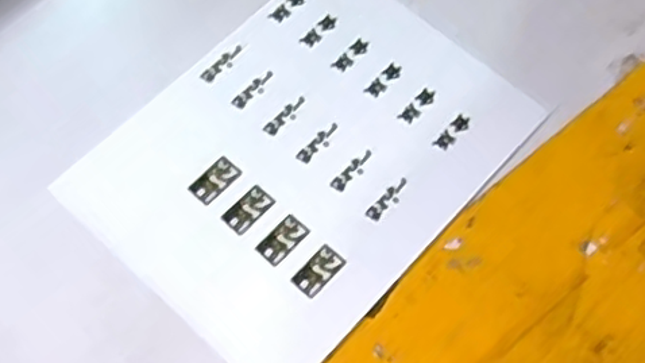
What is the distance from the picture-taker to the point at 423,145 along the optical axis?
0.319 meters

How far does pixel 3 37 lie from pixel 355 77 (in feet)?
0.505

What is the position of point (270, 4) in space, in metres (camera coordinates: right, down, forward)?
(-0.023, -0.079, 0.350)

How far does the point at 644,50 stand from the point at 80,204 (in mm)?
247

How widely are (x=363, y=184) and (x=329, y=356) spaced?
0.071m

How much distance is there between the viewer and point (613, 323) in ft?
0.939

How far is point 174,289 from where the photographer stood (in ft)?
0.969

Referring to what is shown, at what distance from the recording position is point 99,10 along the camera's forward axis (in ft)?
1.151

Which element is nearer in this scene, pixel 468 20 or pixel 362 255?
pixel 362 255

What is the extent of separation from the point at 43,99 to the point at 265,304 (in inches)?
5.33

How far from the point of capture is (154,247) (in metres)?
0.303

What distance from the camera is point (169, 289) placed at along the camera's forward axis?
0.295 meters

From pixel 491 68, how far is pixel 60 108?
0.612ft

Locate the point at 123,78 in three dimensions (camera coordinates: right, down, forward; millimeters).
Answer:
(-87, -45, 345)

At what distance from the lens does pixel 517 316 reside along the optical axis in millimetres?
289

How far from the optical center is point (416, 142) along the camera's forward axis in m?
0.319

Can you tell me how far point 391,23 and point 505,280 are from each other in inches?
4.96

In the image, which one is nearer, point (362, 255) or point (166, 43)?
point (362, 255)

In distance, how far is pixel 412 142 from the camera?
1.048ft

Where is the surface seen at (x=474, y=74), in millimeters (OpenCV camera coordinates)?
(66, -46, 332)
